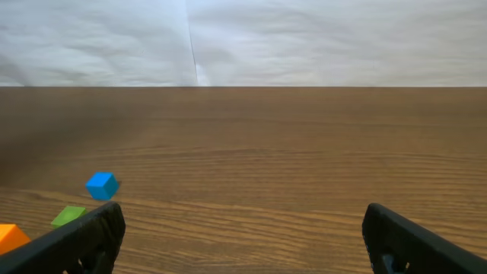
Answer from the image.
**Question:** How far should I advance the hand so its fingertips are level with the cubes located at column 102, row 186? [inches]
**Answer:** 7.3 in

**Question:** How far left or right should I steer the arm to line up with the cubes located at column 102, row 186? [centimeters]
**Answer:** left 19.1 cm

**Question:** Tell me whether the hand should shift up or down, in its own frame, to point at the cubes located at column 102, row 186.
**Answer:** down

